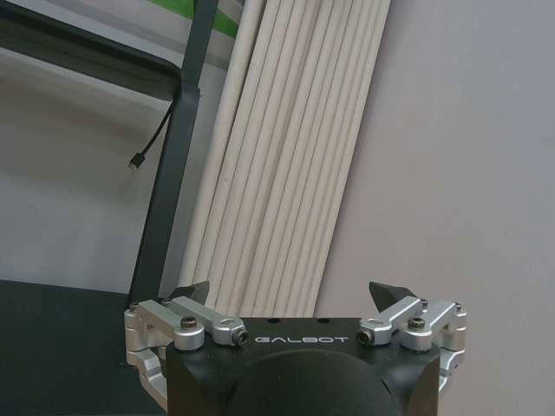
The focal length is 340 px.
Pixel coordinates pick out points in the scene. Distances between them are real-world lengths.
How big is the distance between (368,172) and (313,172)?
0.452ft

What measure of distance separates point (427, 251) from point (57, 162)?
0.810m

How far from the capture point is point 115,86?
2.528ft

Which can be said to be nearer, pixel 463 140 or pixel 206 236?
pixel 463 140

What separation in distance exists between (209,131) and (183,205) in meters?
0.202

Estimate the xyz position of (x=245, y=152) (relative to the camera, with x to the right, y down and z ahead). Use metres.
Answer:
(-0.060, -0.133, 0.760)

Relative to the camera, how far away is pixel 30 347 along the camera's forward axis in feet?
1.809

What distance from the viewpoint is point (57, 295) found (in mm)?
737

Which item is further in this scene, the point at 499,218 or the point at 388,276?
the point at 388,276

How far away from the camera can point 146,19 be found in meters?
0.770

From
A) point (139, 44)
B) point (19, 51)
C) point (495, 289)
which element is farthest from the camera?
point (139, 44)

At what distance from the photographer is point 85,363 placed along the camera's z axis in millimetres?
552

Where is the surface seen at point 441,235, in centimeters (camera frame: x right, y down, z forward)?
(31.7, 4.5, 63.3)

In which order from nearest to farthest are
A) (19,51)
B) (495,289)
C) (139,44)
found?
(495,289) < (19,51) < (139,44)

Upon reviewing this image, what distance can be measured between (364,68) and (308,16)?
0.189 meters

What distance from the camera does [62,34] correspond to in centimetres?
47.9

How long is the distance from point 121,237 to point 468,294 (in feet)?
2.477

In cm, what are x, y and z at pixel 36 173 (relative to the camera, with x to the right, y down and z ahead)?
(-52.1, -8.3, 74.3)

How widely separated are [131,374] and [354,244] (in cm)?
55.2

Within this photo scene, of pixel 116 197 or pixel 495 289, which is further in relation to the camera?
pixel 116 197

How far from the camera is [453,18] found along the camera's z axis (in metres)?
0.704

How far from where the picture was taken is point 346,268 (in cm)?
85.1

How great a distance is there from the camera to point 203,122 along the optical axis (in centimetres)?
85.6
